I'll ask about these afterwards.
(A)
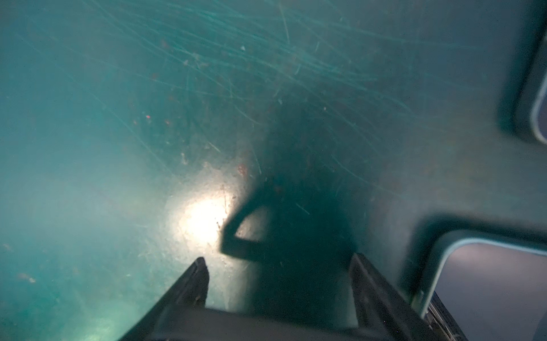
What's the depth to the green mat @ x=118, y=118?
0.099 m.
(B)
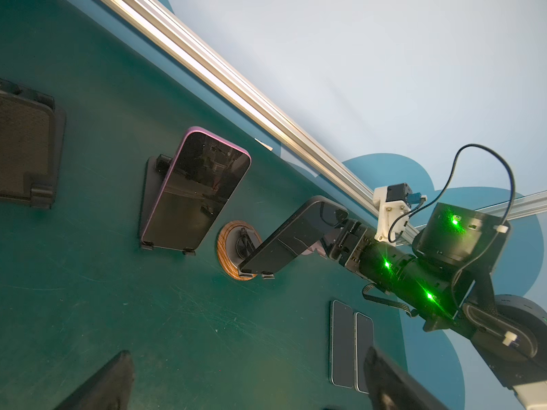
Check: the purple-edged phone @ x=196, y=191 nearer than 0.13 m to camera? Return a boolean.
False
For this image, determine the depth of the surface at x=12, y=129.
0.162 m.
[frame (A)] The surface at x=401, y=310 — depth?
0.062 m.
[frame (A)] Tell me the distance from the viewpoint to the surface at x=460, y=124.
0.077 m.
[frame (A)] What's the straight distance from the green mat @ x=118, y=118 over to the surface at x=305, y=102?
0.096 m.
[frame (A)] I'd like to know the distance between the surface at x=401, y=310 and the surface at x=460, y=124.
0.070 m.
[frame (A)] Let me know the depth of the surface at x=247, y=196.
0.097 m.
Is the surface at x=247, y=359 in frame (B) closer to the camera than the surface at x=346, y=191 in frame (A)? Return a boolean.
False
